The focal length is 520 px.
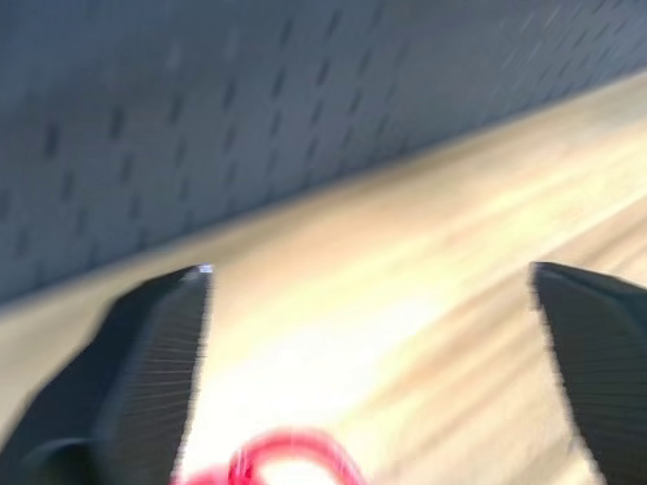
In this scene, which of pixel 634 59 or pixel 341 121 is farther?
pixel 634 59

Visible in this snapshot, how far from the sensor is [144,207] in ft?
0.848

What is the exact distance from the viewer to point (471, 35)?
28.8 centimetres

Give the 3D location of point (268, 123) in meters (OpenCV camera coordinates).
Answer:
(-0.028, -0.060, 0.259)

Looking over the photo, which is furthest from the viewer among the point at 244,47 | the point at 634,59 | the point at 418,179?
the point at 634,59

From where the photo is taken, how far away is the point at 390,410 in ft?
0.785

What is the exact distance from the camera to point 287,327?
258 millimetres

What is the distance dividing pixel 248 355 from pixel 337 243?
0.081 m

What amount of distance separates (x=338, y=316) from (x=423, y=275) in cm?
5.5

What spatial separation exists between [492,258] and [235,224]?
0.485 feet

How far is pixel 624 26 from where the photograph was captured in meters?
0.380

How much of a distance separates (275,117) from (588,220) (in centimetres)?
21.1

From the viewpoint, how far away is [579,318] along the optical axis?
87mm

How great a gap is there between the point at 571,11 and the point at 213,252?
0.274 meters

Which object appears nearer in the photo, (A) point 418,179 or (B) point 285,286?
(B) point 285,286

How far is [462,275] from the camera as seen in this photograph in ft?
0.940

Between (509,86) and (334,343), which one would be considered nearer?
(334,343)

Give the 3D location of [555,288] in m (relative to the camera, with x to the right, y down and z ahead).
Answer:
(0.044, 0.009, 0.096)

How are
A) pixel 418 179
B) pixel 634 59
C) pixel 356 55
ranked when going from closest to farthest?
pixel 356 55, pixel 418 179, pixel 634 59

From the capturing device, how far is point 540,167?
0.350m

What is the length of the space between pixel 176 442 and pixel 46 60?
0.500ft

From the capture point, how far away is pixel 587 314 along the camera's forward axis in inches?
3.33

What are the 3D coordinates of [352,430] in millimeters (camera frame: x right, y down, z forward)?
(13, 85, 232)
